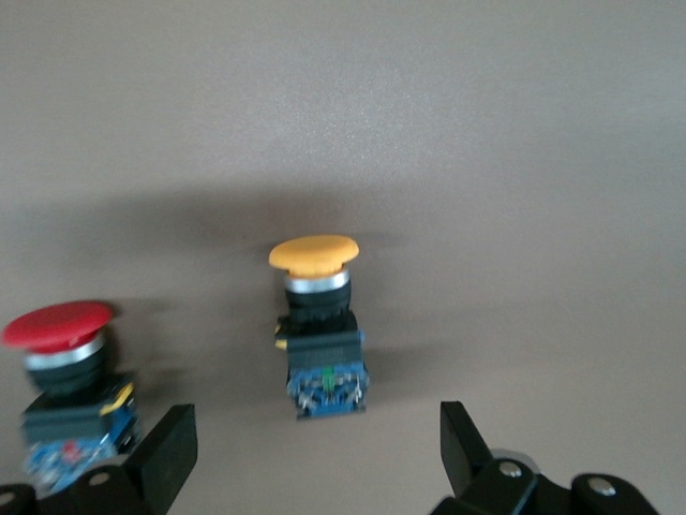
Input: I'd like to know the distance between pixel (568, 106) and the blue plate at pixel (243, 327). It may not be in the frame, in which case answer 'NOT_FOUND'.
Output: NOT_FOUND
Input: Tell me the distance between the camera and the yellow button. It may not be in the frame, in which case answer 'NOT_FOUND'.
Output: 0.189m
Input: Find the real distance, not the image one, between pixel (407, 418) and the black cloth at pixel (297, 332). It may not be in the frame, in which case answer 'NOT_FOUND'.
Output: NOT_FOUND
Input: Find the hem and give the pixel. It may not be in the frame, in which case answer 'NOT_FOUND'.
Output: NOT_FOUND
Input: I want to know how far the red button is from the camera. It may not be in the frame, in which case answer 'NOT_FOUND'.
Output: 0.177m
